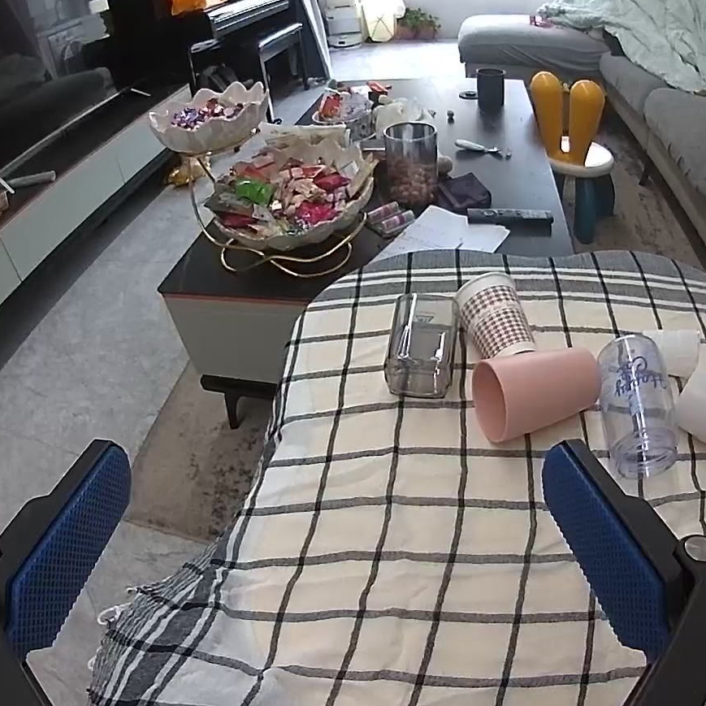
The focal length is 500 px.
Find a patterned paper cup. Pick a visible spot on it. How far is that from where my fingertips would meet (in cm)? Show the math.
Where the fingertips would meet: at (336, 432), depth: about 13.1 cm
Patterned paper cup: at (497, 314), depth: about 46.6 cm
Ahead = object depth - fingertip depth = 46.6 - 13.1 = 33.5 cm
Right of the fingertips: about 15.5 cm
Down from the fingertips: about -2.4 cm
Total distance = sqrt(ahead^2 + right^2 + down^2) = sqrt(33.5^2 + 15.5^2 + (-2.4)^2) = 37.0 cm
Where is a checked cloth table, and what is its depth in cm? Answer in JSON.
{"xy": [424, 564], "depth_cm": 34.5}
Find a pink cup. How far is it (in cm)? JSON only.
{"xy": [534, 393], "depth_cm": 38.7}
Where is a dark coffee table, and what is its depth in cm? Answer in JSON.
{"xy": [513, 174], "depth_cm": 99.5}
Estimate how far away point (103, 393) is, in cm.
121.0
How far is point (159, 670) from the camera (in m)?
0.282
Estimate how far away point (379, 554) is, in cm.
35.6
